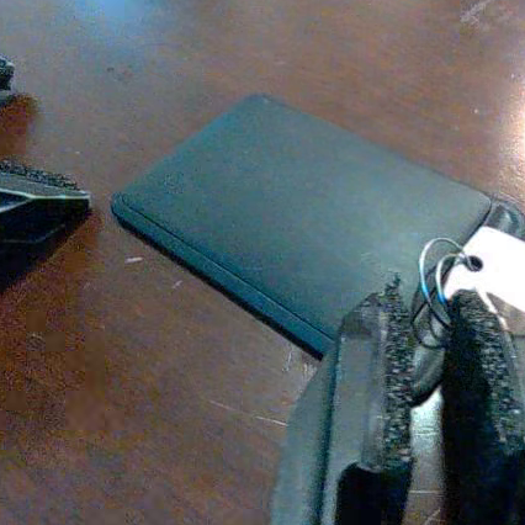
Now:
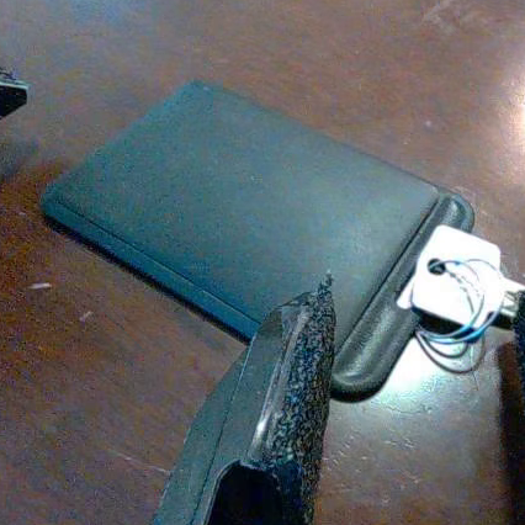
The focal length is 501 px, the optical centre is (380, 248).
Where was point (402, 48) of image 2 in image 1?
[443, 46]
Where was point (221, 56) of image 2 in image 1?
[275, 58]
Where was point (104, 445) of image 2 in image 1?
[204, 396]
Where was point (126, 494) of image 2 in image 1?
[229, 438]
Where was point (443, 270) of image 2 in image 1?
moved
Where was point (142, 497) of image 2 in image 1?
[244, 440]
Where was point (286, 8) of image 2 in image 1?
[331, 14]
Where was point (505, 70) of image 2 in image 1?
out of view
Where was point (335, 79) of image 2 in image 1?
[384, 74]
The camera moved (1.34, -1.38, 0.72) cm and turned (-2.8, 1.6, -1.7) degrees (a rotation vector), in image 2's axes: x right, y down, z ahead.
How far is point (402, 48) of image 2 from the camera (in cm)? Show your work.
In image 1: (443, 46)
Lens distortion: small
Corrected for the turn = (443, 46) rotated by (2.8, -1.6, 1.7) degrees = (436, 19)
Disparity in x = 436 - 402 = 34 px
Pixels from centre = 436 - 380 = 56 px
Depth = (focal length * move right - pixels from centre * move ahead) / disparity = (501 * 1.34 - 56 * 0.72) / 34 = (671.34 - 40.32) / 34 = 631.02 / 34 = 18.6 cm
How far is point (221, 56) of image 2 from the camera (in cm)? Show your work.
In image 1: (275, 58)
Lens distortion: small
Corrected for the turn = (275, 58) rotated by (2.8, -1.6, 1.7) degrees = (264, 25)
Disparity in x = 264 - 221 = 43 px
Pixels from centre = 264 - 380 = -116 px
Depth = (focal length * move right - pixels from centre * move ahead) / disparity = (501 * 1.34 - (-116) * 0.72) / 43 = (671.34 - (-83.52)) / 43 = 754.86 / 43 = 17.6 cm
